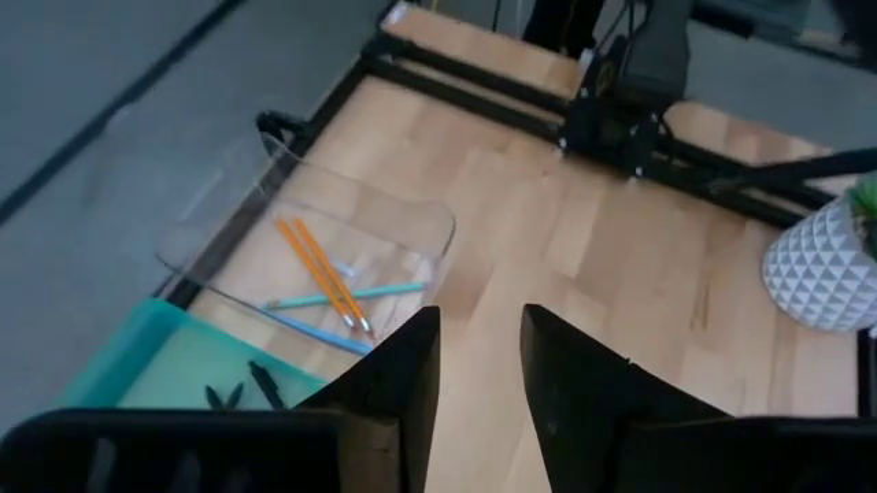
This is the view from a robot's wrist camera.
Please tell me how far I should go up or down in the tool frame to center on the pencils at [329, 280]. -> 14.9 cm down.
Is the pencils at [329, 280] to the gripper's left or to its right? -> Left.
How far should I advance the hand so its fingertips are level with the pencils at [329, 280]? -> 36.9 cm.
